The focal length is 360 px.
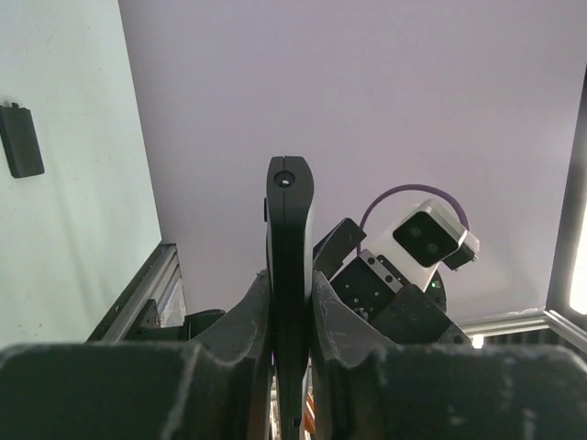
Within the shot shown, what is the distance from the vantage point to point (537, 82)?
735 mm

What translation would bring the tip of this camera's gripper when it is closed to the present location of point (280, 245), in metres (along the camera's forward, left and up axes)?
(-0.053, 0.003, 0.012)

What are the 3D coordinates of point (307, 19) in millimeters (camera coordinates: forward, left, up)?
(662, -21, 378)

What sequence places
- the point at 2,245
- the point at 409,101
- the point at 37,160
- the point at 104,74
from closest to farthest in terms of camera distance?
1. the point at 2,245
2. the point at 37,160
3. the point at 104,74
4. the point at 409,101

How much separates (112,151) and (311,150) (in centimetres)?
37.8

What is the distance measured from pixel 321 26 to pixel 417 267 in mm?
552

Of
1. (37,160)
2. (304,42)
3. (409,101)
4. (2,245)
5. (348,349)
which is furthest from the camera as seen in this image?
(409,101)

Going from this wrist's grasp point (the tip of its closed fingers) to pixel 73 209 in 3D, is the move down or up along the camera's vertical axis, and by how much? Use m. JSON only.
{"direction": "up", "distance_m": 0.032}

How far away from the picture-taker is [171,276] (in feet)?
2.35

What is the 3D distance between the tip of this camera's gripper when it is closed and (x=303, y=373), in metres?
0.05

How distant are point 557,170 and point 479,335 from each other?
44.5 cm

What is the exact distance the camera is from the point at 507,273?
87.5cm

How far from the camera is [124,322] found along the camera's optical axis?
18.69 inches

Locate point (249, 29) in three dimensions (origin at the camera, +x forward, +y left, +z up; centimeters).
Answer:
(65.7, 8.6, 35.7)

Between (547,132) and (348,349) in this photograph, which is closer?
(348,349)

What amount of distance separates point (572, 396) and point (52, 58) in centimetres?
46.9

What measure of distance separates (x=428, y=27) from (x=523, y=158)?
35.3 cm

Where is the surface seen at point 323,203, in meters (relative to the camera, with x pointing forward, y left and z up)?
(0.775, -0.058, 0.041)

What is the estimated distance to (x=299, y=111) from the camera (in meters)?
0.71

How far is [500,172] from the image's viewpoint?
78.9 cm

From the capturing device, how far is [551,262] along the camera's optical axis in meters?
0.88

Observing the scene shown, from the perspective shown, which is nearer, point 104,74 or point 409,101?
point 104,74

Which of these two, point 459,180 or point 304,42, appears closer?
point 304,42

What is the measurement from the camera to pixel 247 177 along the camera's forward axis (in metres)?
0.74

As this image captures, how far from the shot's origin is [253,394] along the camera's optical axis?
64mm

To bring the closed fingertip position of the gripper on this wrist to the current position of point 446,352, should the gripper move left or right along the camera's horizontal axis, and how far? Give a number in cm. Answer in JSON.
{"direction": "right", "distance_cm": 1.6}

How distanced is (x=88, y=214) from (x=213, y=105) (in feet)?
1.19
